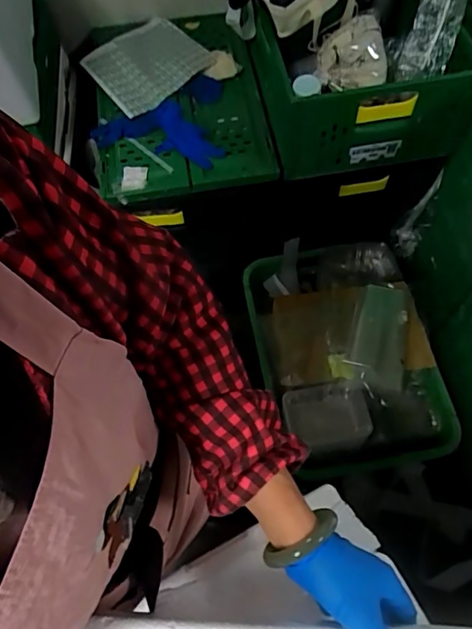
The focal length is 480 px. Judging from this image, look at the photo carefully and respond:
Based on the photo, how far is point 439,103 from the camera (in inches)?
32.04

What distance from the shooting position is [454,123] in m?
0.86

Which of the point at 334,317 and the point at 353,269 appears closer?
the point at 334,317

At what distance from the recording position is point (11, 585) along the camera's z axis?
23.1 cm

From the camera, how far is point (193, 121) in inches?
40.04

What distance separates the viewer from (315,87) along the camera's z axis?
0.79m

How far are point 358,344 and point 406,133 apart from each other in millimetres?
411

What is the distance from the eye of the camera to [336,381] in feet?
3.17

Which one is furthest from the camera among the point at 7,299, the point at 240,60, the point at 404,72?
the point at 240,60

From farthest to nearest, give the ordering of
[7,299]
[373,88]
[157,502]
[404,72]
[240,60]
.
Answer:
[240,60] → [404,72] → [373,88] → [157,502] → [7,299]

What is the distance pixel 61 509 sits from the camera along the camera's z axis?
0.829 ft

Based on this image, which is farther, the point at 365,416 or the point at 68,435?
the point at 365,416

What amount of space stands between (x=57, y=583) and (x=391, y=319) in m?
0.86

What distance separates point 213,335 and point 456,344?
818mm

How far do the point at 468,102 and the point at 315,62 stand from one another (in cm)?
27.3

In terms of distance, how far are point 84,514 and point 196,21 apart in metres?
1.13

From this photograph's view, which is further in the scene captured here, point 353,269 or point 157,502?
point 353,269

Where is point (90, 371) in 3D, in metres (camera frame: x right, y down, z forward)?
(-0.086, 0.034, 0.282)

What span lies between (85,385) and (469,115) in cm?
85.8

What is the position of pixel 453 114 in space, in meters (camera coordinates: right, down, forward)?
(0.383, -0.352, 0.838)

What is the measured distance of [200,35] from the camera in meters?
1.07

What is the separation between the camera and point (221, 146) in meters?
0.97

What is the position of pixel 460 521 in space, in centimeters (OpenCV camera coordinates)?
(53.5, 49.4, 113.5)
